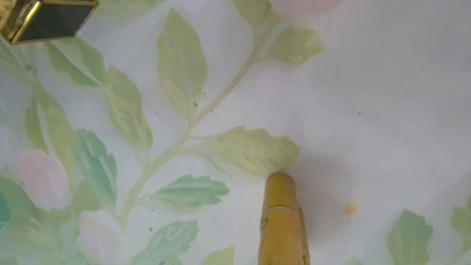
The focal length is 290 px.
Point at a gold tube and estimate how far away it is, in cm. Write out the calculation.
Location: (280, 246)
Edges: (260, 241), (301, 241)
Span in the image = 301 − 260 = 41 px
Real span ≈ 1.7 cm
Depth = focal length × real span ÷ span in the image = 290 × 1.7 ÷ 41 = 12.0 cm
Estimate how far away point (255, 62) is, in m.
0.15
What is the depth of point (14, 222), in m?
0.19
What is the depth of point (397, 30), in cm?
14.2
